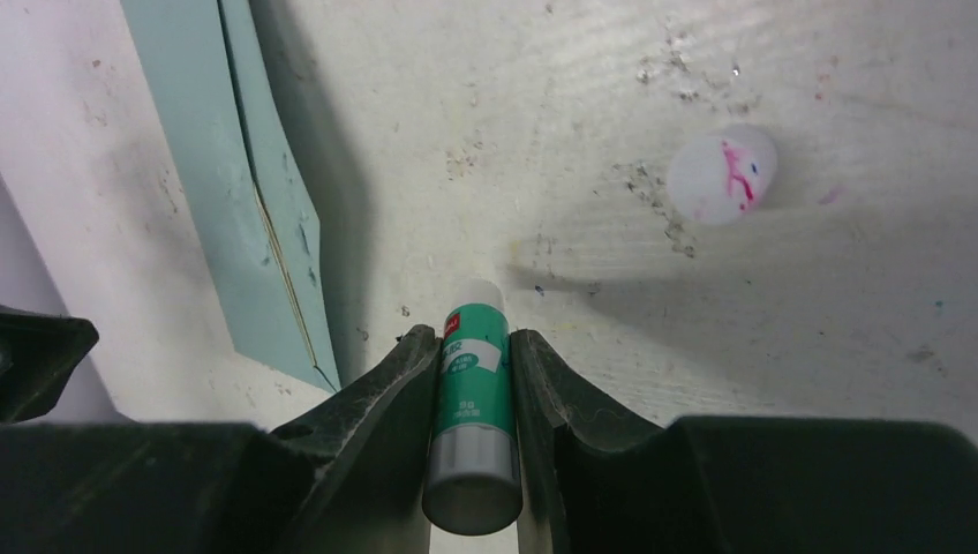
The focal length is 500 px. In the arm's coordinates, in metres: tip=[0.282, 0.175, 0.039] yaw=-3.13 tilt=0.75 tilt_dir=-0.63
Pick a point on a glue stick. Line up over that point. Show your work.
Glue stick: at (473, 493)
Spot straight below the gripper: (534, 295)
Gap right in the picture ≈ 0.036 m, ignoring height (the point only appears left of the landing spot because of the viewpoint)
Gap up in the picture ≈ 0.004 m
Picture right, in the arm's axes = (cos(yaw), sin(yaw)) = (cos(-3.13), sin(-3.13)) = (-1.000, -0.012)
Picture up, in the arm's axes = (-sin(yaw), cos(yaw)) = (0.012, -1.000)
Move = gap right · picture right + gap up · picture up = 0.036 · (-1.000, -0.012) + 0.004 · (0.012, -1.000) = (-0.036, -0.004) m
Target = tip + move = (0.282, 0.175) + (-0.036, -0.004) = (0.246, 0.171) m
Distance to move = √((-0.036)² + (-0.004)²) = 0.036 m
Lined up already (within 0.02 m)? 0.036 ≥ 0.02, so no
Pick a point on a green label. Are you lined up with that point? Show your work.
Green label: at (473, 380)
Spot straight below the gripper: (534, 295)
Gap right in the picture ≈ 0.020 m, ignoring height (the point only appears left of the landing spot because of the viewpoint)
Gap up in the picture ≈ 0.011 m, ignoring height (the point only appears below the landing spot because of the viewpoint)
Picture right, in the arm's axes = (cos(yaw), sin(yaw)) = (cos(-3.13), sin(-3.13)) = (-1.000, -0.012)
Picture up, in the arm's axes = (-sin(yaw), cos(yaw)) = (0.012, -1.000)
Move = gap right · picture right + gap up · picture up = 0.020 · (-1.000, -0.012) + 0.011 · (0.012, -1.000) = (-0.020, -0.011) m
Target = tip + move = (0.282, 0.175) + (-0.020, -0.011) = (0.262, 0.164) m
Distance to move = √((-0.020)² + (-0.011)²) = 0.023 m
Lined up (within 0.02 m)? 0.023 ≥ 0.02, so no
